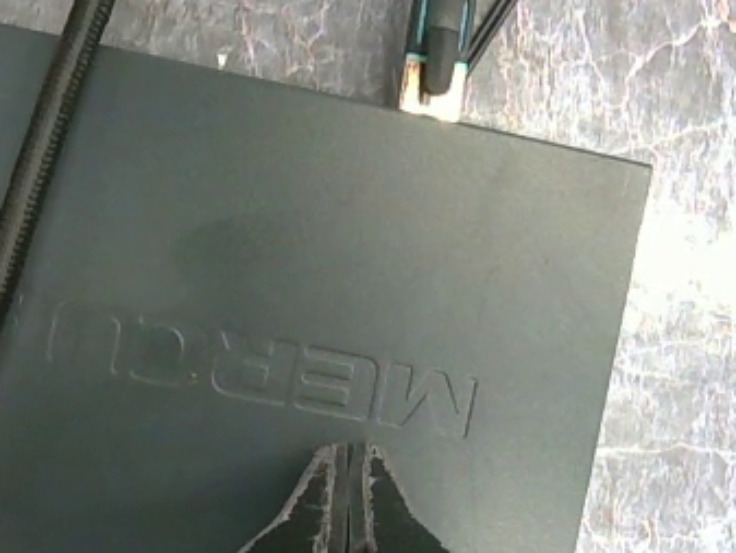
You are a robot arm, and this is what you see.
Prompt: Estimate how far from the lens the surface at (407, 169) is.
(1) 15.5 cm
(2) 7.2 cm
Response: 1

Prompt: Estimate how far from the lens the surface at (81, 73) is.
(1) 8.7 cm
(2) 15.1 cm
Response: 2

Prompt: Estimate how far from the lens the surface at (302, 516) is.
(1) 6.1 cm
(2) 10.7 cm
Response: 2

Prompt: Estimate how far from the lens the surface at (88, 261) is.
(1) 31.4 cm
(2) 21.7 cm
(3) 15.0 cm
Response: 3

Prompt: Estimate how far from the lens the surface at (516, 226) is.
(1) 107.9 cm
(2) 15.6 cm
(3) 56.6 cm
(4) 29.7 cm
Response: 2

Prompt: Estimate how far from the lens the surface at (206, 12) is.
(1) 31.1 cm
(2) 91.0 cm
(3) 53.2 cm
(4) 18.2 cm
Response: 4

